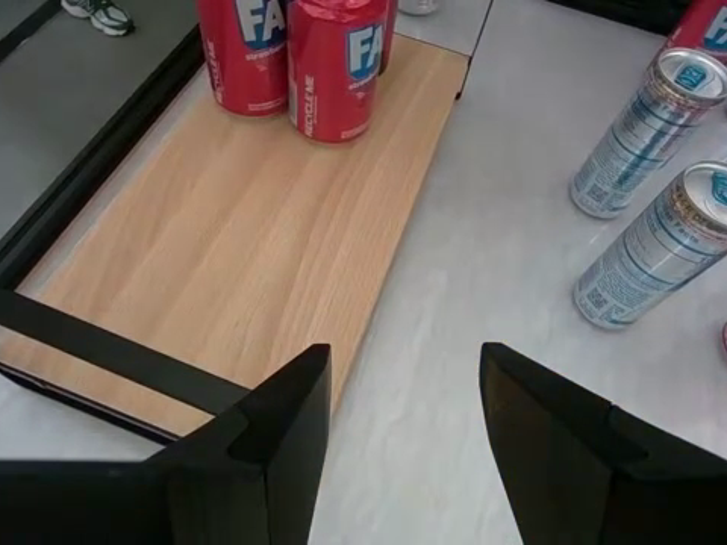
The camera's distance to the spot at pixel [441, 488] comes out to 306 mm.
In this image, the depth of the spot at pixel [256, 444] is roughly 62 mm.
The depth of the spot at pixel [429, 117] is 411 mm.
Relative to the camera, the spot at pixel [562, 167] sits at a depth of 464 mm.
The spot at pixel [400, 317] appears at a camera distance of 363 mm.
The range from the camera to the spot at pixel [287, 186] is 356 mm.
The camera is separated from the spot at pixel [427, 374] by 343 mm.
